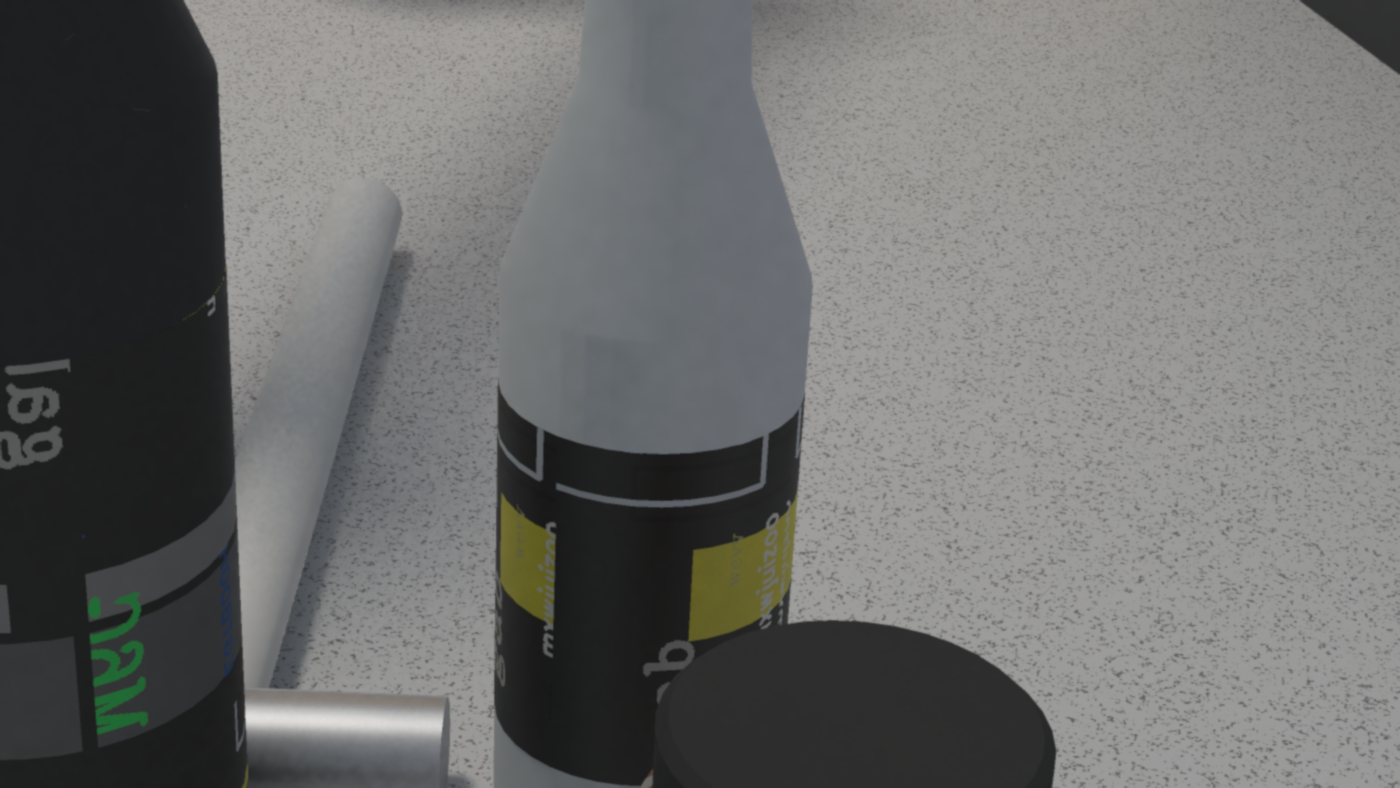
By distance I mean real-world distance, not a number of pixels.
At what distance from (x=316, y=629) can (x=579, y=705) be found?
0.472ft

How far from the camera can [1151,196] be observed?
35.13 inches

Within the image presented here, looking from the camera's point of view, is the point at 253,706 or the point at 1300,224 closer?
the point at 253,706

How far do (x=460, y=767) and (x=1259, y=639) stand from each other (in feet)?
0.684

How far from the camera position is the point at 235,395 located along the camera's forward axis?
0.718m

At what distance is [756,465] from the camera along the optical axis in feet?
1.528

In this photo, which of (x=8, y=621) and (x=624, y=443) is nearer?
(x=8, y=621)

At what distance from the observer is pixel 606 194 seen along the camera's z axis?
0.444 metres

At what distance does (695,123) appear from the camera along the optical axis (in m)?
0.441

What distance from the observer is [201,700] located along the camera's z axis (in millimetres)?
450

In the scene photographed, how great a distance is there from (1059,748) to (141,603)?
24.0 cm

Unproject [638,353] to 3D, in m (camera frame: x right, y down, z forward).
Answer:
(-0.011, -0.007, 0.446)

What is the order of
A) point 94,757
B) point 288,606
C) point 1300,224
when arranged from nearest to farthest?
point 94,757 < point 288,606 < point 1300,224

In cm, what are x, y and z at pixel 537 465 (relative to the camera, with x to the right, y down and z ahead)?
(-3.1, 1.4, 46.6)

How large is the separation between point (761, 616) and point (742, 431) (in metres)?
0.045

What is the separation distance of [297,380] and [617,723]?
0.730 ft

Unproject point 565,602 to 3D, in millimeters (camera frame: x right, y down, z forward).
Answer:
(-26, 40, 475)

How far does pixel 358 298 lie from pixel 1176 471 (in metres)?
0.244

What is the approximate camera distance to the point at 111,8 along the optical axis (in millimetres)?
392

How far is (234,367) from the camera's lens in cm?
73.4

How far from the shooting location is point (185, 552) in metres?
0.434

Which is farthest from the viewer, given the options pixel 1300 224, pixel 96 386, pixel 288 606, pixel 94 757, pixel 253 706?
pixel 1300 224

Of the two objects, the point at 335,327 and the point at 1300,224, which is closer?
the point at 335,327
